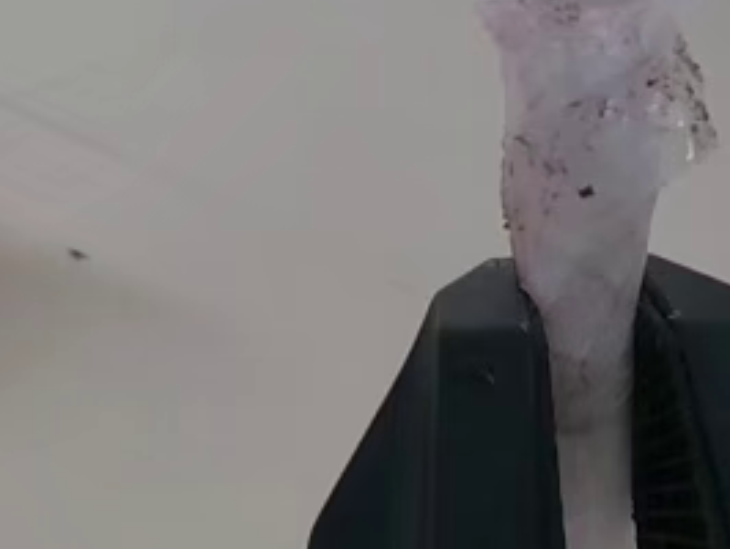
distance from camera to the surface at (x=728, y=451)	6.8 centimeters
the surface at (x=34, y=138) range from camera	35.4 centimeters
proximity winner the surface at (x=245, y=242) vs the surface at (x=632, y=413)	The surface at (x=632, y=413)
